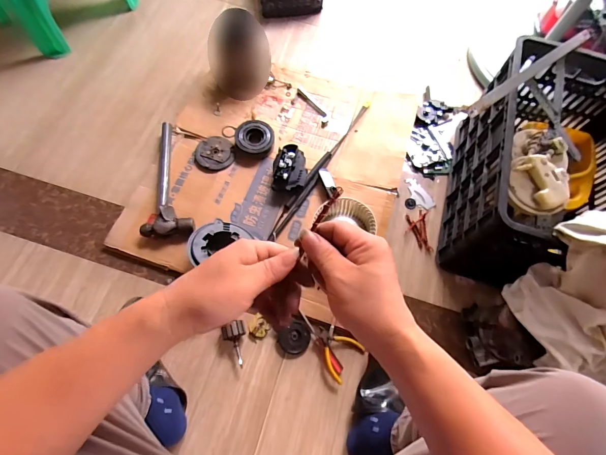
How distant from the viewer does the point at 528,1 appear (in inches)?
44.38

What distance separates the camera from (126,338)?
10.66 inches

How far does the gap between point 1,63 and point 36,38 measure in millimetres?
179

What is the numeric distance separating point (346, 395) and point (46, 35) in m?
1.320

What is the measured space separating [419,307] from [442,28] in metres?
0.991

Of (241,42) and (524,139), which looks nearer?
(524,139)

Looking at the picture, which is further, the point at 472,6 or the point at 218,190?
the point at 472,6

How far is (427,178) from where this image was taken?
0.932m

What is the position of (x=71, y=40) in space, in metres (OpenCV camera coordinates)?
(-0.744, -0.600, 1.083)

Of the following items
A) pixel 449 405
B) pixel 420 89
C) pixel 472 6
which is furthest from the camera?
pixel 472 6

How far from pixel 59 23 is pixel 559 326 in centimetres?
148.8

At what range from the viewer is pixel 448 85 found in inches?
41.26

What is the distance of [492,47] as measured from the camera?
3.663ft

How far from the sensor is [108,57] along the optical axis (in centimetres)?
107.7

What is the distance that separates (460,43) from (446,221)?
699mm

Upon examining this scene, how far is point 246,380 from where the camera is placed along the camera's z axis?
0.714m

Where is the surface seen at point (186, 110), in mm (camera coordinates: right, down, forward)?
(-339, -339, 980)

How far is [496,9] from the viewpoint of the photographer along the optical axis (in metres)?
1.161

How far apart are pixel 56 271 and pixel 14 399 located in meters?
0.663

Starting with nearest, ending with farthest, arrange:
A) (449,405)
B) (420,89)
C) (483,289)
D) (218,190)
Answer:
1. (449,405)
2. (483,289)
3. (218,190)
4. (420,89)

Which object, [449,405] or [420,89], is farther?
[420,89]

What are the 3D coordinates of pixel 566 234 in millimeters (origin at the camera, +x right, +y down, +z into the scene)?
(422, 11, 539)

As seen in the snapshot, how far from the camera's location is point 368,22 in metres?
1.207
